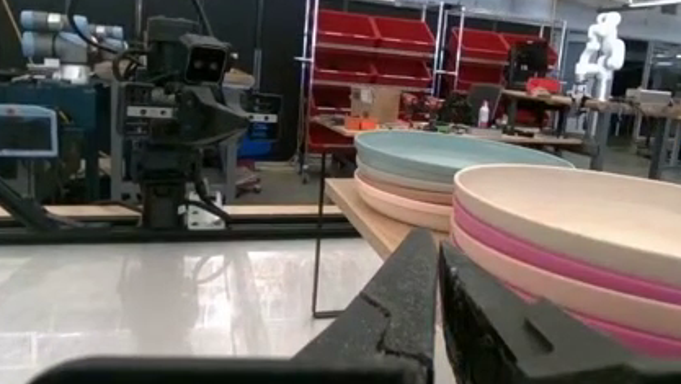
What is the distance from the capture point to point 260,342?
0.507 metres

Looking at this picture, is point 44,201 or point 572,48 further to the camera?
point 572,48

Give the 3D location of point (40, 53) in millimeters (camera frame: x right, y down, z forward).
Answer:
(-1383, -645, 2490)

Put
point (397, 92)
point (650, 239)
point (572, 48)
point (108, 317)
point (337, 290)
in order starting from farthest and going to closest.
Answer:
point (572, 48) → point (397, 92) → point (337, 290) → point (108, 317) → point (650, 239)

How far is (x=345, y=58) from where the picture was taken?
4444 millimetres

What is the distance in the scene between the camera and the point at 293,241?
2.516ft

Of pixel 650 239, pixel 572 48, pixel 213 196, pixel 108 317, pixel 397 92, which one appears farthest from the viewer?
pixel 572 48

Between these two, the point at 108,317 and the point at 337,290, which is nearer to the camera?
the point at 108,317

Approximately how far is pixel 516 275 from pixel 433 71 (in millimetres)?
4565

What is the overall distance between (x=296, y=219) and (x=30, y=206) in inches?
13.76

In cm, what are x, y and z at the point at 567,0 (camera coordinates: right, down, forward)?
(235.4, -197.9, 520.3)

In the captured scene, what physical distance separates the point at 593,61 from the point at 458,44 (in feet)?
5.193

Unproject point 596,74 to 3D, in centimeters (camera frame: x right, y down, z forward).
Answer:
(162.2, -74.2, 319.2)

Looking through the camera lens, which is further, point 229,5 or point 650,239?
point 229,5

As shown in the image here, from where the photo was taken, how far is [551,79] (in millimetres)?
4194

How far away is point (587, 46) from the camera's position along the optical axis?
3236mm

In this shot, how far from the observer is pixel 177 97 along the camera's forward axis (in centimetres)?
56.5

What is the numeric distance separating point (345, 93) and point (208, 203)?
12.486ft

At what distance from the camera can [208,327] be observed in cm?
52.7

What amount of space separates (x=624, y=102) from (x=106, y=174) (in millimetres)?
3123

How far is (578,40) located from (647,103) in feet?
7.548

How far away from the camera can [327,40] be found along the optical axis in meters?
4.376

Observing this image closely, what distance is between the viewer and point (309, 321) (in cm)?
54.9
